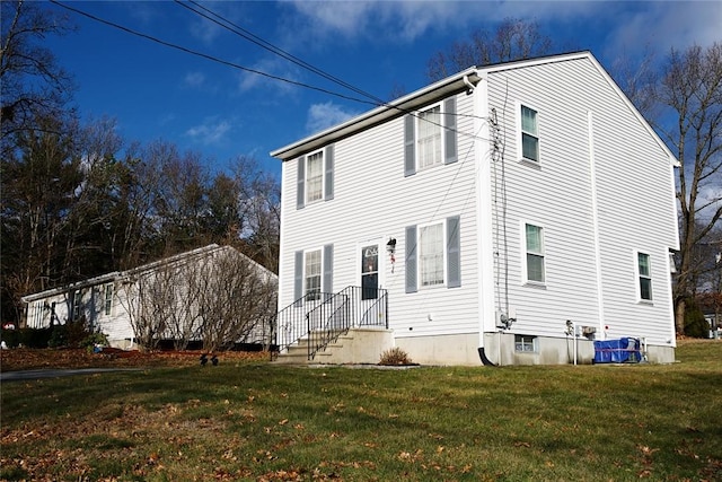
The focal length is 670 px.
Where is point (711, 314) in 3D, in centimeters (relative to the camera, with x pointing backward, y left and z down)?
(-5075, -2639, 552)

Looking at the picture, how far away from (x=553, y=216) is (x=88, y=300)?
25.2m

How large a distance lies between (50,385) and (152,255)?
22680 mm

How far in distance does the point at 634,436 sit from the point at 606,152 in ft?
37.1

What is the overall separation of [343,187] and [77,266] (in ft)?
100

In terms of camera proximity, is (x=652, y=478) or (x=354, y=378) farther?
(x=354, y=378)

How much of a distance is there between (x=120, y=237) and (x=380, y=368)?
115 ft

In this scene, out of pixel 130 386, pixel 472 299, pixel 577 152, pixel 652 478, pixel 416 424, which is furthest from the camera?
pixel 577 152

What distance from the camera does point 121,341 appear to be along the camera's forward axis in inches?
1142

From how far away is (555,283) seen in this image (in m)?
14.8

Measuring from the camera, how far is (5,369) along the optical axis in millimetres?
17719

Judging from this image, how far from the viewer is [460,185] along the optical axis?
47.3 ft

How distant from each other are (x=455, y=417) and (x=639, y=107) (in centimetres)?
2932

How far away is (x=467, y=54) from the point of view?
35.1 m

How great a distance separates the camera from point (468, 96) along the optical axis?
14617 millimetres

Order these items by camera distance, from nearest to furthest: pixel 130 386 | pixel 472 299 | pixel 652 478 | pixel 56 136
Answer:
pixel 652 478, pixel 130 386, pixel 472 299, pixel 56 136

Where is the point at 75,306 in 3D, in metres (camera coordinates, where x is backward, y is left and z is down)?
(-34.19, 14.51, 3.32)

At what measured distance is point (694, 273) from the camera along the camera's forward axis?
3256cm

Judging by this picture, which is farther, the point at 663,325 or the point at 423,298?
the point at 663,325

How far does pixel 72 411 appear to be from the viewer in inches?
364

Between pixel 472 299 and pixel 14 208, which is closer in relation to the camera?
pixel 472 299

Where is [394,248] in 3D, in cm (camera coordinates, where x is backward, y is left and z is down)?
(-1578, -78, 19)

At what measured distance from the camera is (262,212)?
45062 millimetres
